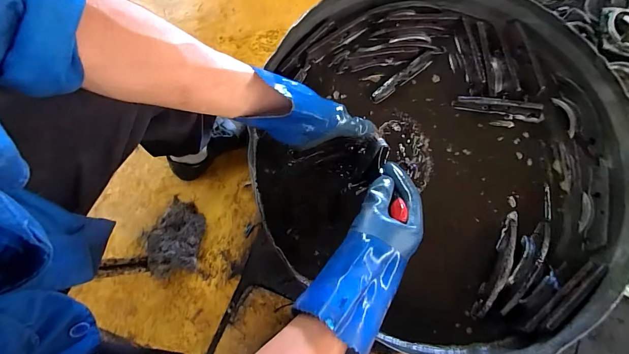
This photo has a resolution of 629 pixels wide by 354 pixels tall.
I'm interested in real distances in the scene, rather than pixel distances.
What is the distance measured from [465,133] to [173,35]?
44.8 centimetres

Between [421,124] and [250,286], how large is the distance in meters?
0.547

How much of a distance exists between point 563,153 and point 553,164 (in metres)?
0.028

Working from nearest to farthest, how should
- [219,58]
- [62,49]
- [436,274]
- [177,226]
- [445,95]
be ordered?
[62,49] → [219,58] → [436,274] → [445,95] → [177,226]

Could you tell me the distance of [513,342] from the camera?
0.446 m

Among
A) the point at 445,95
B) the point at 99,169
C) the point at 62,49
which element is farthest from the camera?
the point at 445,95

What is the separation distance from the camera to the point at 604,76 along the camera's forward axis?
0.502 meters

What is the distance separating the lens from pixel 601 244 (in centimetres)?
47.0

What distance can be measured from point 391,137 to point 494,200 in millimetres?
185

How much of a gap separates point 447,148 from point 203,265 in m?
0.624

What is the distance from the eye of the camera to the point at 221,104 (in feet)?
1.249

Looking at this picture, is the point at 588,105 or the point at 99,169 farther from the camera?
the point at 588,105

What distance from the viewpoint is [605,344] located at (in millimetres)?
761

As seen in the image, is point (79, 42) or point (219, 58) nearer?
point (79, 42)

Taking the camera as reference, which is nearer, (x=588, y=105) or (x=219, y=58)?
(x=219, y=58)

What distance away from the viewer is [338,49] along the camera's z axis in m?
0.564

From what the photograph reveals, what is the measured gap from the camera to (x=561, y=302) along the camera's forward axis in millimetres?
428

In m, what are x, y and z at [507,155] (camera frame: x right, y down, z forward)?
(0.313, -0.034, 0.525)

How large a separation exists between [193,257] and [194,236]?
51 millimetres

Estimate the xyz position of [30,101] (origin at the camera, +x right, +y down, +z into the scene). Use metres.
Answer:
(-0.312, -0.083, 0.356)

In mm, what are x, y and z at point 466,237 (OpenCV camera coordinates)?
(235, 94, 502)

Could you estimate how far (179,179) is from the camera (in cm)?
85.6

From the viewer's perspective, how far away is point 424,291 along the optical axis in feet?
1.576
